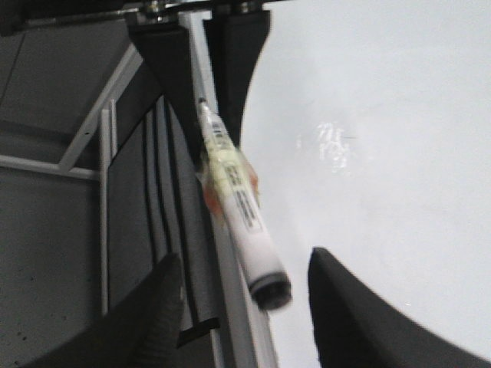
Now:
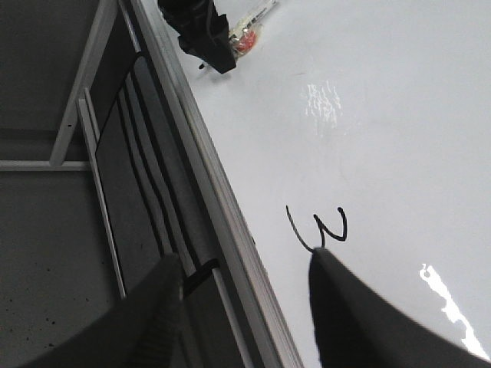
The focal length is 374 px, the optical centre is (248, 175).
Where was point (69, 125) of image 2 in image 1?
[87, 133]
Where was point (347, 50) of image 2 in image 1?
[405, 123]
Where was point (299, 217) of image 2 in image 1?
hidden
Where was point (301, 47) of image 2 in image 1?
[354, 110]
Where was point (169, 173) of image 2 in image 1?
[183, 210]
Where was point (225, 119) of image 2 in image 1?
[259, 170]
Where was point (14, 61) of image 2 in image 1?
[47, 62]
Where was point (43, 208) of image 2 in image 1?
[41, 211]
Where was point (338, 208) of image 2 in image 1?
hidden
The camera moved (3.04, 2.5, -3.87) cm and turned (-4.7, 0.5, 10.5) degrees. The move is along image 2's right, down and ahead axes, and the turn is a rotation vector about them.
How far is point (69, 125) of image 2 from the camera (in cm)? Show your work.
In image 1: (87, 133)
Lens distortion: small
With the camera's turn undone = (87, 133) rotated by (4.7, -0.5, -10.5) degrees = (74, 132)
Shift in y = 132 - 125 = 7 px, too small to triangulate
Depth ≈ 103.7 cm
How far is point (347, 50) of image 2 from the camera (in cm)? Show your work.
In image 1: (405, 123)
Lens distortion: small
With the camera's turn undone = (405, 123) rotated by (4.7, -0.5, -10.5) degrees = (389, 64)
Shift in x = 389 - 347 = 42 px
Pixels from centre = 389 - 248 = 141 px
Depth = (focal length · move right - pixels from centre · move ahead) / shift = (374 · 3.04 - 141 · (-3.87)) / 42 = (1136.96 - (-545.67)) / 42 = 1682.63 / 42 = 40.1 cm
